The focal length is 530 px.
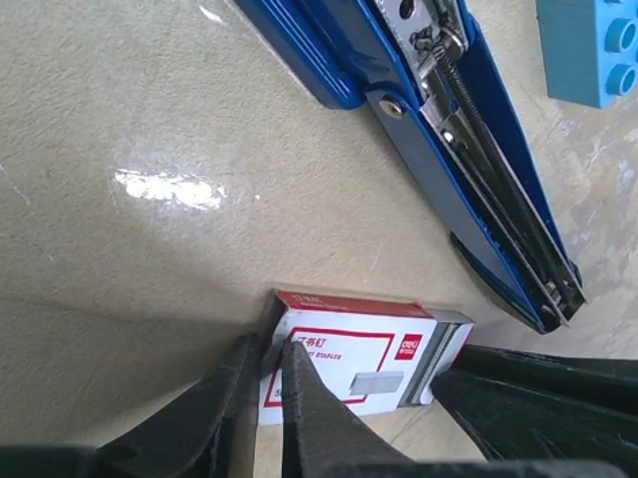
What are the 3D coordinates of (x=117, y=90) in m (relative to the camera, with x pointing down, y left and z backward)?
(-0.029, 0.039, -0.101)

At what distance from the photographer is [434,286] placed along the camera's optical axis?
19.3 cm

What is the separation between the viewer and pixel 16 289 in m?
0.10

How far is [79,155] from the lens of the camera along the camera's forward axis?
10.2 cm

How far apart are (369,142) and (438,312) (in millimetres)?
80

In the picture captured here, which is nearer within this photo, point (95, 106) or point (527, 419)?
point (95, 106)

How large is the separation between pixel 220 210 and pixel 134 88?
3.5 cm

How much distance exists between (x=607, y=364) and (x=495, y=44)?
12.1 centimetres

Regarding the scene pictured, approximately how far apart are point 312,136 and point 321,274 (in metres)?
0.04

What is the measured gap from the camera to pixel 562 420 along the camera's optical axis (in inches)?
6.89

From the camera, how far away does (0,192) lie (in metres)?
0.10

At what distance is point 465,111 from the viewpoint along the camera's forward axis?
0.13m

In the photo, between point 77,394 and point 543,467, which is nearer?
point 543,467

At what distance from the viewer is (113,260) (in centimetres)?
11.4

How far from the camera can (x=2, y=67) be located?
0.09 m

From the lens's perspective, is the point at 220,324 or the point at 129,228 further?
the point at 220,324

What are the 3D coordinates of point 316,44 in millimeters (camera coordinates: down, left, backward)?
(-41, 1, -114)

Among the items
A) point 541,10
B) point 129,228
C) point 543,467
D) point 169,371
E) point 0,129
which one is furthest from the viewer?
point 541,10

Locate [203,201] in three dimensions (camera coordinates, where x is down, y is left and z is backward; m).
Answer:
(-0.009, 0.027, -0.122)

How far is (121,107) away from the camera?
0.338 feet

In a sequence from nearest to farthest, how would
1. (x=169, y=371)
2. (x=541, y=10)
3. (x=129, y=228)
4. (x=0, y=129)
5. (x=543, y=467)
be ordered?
1. (x=543, y=467)
2. (x=0, y=129)
3. (x=129, y=228)
4. (x=169, y=371)
5. (x=541, y=10)

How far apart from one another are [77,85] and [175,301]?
5.5 cm

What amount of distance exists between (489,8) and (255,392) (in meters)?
0.13
